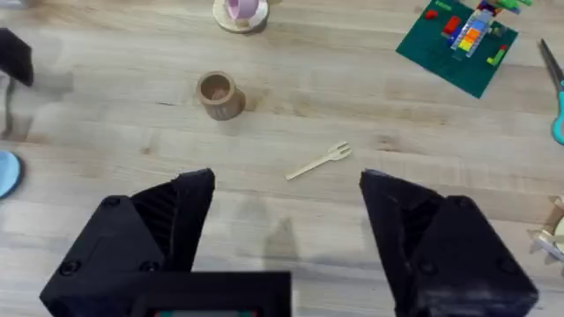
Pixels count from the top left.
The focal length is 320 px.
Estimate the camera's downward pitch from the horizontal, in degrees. 73
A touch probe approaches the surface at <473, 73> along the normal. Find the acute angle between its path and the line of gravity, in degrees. 2
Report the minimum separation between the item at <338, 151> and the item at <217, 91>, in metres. 0.122
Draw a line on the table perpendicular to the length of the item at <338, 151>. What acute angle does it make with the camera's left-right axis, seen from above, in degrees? 64
